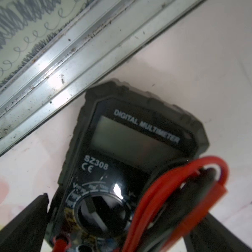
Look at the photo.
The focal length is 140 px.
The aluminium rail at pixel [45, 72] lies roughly 12 centimetres from the fingertips.
